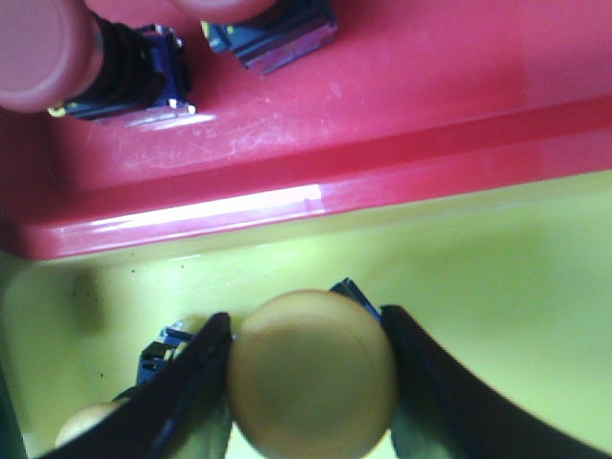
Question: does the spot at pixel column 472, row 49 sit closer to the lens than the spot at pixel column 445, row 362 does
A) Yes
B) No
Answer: B)

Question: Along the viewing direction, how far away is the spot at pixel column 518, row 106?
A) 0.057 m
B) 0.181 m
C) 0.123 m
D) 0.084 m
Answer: B)

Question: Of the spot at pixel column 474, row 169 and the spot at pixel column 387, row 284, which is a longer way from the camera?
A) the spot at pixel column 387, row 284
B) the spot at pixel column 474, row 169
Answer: A)

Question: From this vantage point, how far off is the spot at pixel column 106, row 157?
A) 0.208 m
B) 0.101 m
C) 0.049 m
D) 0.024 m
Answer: A)

